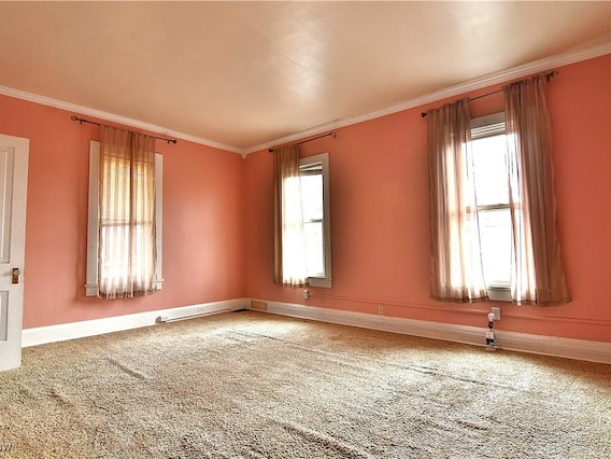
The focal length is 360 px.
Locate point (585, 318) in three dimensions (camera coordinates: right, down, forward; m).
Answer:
(2.48, 0.78, 3.23)

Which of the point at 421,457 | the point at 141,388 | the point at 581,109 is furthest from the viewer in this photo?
the point at 581,109

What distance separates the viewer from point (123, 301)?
4.56m

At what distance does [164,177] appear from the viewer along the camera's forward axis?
508 centimetres

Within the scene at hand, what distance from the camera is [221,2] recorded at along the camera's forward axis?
2509 millimetres

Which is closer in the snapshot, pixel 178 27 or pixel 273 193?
pixel 178 27

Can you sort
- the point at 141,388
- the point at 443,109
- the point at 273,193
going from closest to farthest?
the point at 141,388 → the point at 443,109 → the point at 273,193

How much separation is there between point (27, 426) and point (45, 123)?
3.34 m

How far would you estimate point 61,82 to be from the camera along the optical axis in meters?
3.61

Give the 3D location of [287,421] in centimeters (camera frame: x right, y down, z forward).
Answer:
(-11, 113, 211)

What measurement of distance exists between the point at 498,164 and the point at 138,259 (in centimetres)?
439

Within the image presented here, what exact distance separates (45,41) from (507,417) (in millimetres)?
4367

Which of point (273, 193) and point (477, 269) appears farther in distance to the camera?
point (273, 193)

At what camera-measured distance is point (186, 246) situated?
5346 millimetres

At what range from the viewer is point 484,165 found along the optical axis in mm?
3863

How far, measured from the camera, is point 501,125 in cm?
370

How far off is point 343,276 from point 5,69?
14.1 feet

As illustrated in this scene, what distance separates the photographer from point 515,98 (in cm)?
355

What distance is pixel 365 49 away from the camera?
3162 millimetres

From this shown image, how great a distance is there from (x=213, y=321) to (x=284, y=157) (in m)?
2.63

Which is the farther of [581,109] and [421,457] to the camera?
[581,109]

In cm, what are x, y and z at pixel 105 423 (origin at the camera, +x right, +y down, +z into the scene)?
(-117, 114, 205)

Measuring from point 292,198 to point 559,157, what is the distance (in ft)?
10.6
